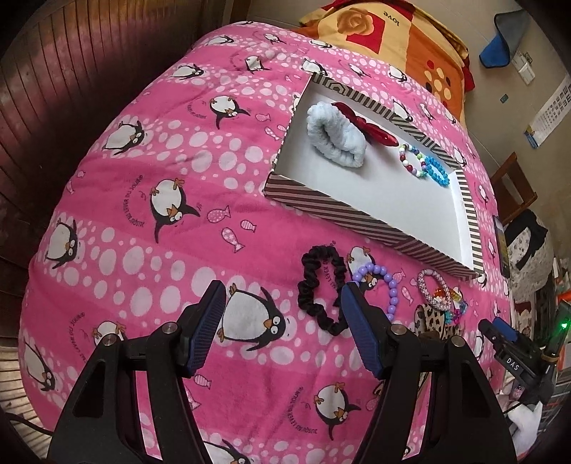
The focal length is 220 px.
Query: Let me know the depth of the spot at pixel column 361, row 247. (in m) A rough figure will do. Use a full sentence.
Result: From the lens, the spot at pixel column 361, row 247 is about 0.21 m away.
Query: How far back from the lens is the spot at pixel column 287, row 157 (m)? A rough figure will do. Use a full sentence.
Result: The distance from the camera to the spot at pixel column 287, row 157 is 0.22 m.
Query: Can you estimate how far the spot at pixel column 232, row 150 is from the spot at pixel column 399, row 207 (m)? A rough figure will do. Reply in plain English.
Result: Straight-line distance, the spot at pixel column 399, row 207 to the spot at pixel column 232, row 150: 0.21 m.
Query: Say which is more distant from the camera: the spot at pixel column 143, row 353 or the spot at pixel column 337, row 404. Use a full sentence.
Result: Ranking the spot at pixel column 143, row 353 and the spot at pixel column 337, row 404 by depth, the farther comes out as the spot at pixel column 337, row 404.
